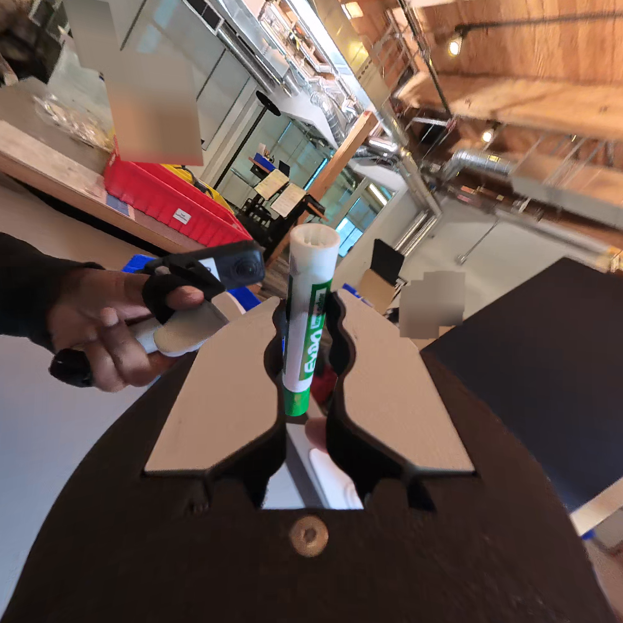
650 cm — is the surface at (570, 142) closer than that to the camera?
Yes.
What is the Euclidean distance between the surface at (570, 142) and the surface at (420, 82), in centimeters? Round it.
Approximately 197 cm.
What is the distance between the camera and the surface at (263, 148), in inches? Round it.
Approximately 159 in.
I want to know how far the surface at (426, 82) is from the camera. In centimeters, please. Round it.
Approximately 405 cm.
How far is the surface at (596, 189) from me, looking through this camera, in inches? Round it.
Approximately 104 in.
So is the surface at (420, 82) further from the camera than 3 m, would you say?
Yes.
